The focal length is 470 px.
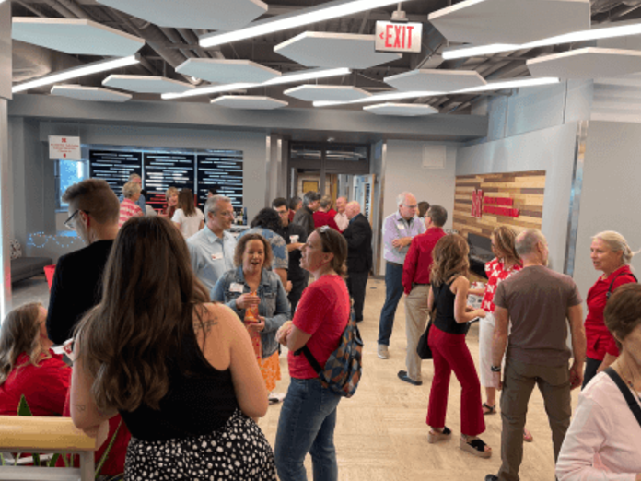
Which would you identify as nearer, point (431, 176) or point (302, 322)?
point (302, 322)

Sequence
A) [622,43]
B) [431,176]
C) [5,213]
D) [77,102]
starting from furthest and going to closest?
[431,176] > [77,102] > [622,43] > [5,213]

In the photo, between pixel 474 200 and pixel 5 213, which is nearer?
pixel 5 213

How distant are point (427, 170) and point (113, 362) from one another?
9.49 metres

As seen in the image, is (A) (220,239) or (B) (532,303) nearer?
(B) (532,303)

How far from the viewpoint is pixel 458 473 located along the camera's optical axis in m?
3.10

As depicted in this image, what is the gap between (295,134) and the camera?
9.72 m

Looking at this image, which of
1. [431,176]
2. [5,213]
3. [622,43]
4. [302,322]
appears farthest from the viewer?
[431,176]

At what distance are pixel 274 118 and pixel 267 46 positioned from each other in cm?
124

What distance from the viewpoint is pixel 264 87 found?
9328 millimetres

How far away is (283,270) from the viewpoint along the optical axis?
3.95m

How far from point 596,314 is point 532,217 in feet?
11.8

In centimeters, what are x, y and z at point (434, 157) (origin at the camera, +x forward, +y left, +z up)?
(998, -243, 178)

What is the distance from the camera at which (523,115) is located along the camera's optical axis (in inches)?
280

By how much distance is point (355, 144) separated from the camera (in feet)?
37.7

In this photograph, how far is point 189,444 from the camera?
1214 millimetres

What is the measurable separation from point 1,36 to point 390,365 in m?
4.74

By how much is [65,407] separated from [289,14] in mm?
3160

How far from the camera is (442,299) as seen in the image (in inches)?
131

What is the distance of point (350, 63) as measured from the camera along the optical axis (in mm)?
4509

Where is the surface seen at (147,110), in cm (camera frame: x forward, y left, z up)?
(841, 310, 234)

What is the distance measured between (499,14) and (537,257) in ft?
5.30

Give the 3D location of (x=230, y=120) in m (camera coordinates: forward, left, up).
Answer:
(8.63, 1.66, 2.22)
